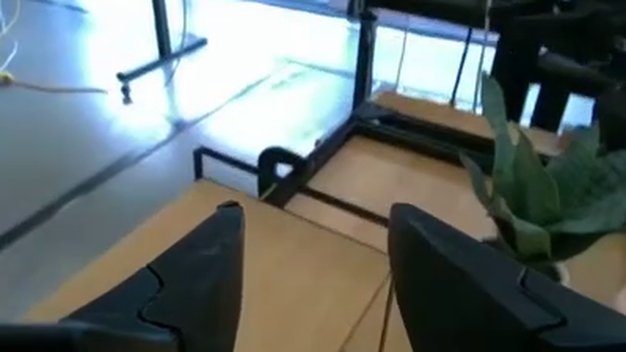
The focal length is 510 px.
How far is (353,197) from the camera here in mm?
708

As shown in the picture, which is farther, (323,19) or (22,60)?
(323,19)

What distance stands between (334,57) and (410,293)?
10.680ft

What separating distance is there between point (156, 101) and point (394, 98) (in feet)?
6.604

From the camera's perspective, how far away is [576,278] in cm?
60.7

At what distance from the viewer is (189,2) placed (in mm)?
3989

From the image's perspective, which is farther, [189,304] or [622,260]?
[622,260]

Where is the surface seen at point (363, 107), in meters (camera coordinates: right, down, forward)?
(0.084, -0.118, 0.880)

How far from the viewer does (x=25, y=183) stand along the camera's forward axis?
2.041 meters

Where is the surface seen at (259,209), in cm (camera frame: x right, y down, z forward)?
(-4.9, 3.0, 45.2)

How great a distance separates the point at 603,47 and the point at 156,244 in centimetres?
45.9

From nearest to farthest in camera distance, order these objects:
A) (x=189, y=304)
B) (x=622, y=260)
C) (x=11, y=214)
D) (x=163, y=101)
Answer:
(x=189, y=304) < (x=622, y=260) < (x=11, y=214) < (x=163, y=101)

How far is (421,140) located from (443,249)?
0.745 meters

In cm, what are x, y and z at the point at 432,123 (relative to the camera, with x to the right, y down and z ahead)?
(19.3, -8.8, 85.5)

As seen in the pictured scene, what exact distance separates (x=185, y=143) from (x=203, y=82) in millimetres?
655

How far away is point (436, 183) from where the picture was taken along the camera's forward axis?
2.445 ft

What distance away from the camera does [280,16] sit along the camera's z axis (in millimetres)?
3785

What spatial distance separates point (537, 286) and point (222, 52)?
10.999 ft

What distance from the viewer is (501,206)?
1.410 feet

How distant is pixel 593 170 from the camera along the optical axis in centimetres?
44.7

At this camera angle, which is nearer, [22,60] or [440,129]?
[440,129]

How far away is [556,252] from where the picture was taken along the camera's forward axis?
0.449 m

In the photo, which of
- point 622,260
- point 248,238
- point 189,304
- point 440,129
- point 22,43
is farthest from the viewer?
point 22,43
